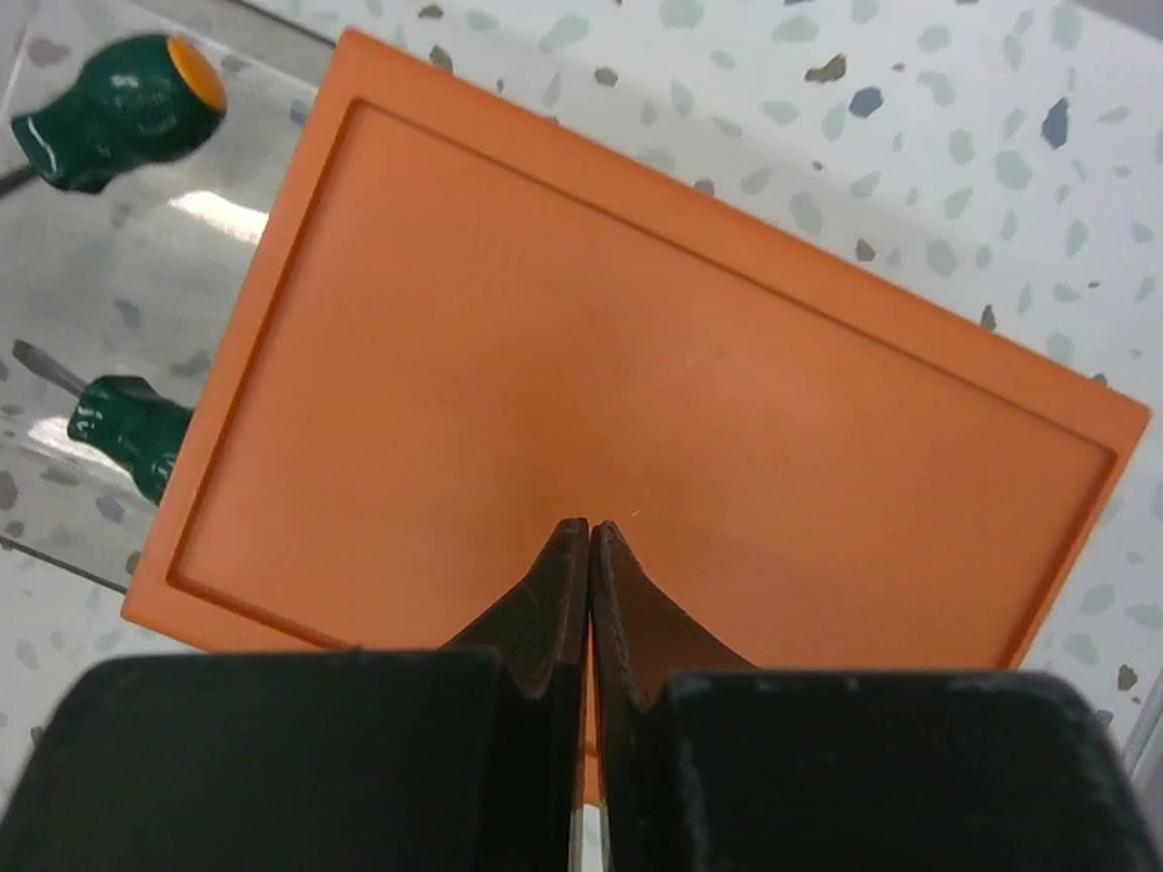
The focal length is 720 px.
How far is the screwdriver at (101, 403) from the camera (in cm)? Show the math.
Actual size ≈ 2.5 cm
Endpoints: (74, 438), (125, 374)
Apparent size = sqrt((125 - 74)^2 + (438 - 374)^2) = 82 px
Depth = focal length * actual size / apparent size = 720 * 2.5 / 82 = 22.0 cm
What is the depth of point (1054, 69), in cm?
32.0
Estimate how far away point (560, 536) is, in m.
0.132
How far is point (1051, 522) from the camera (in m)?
0.195
